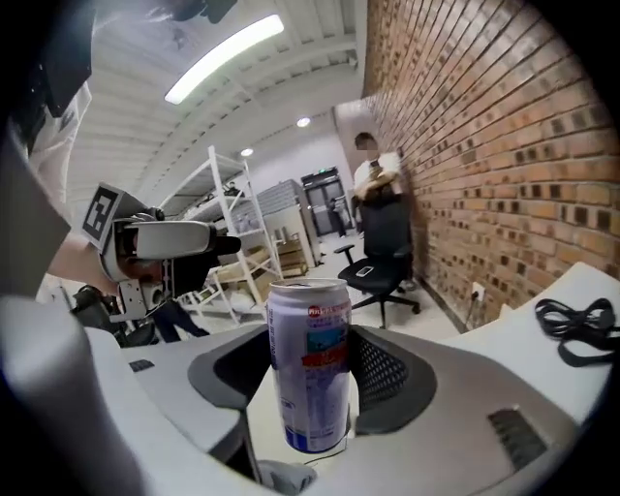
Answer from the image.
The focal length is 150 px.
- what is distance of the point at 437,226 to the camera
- That's 36.2 in.
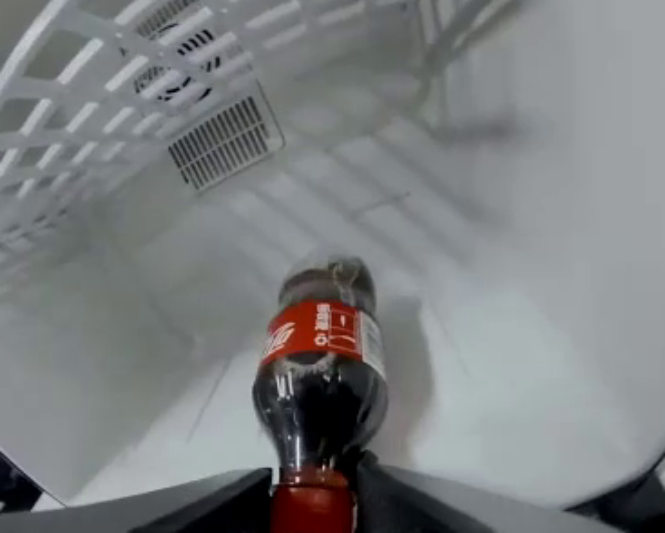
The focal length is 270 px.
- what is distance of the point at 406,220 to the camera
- That's 9.6 in.
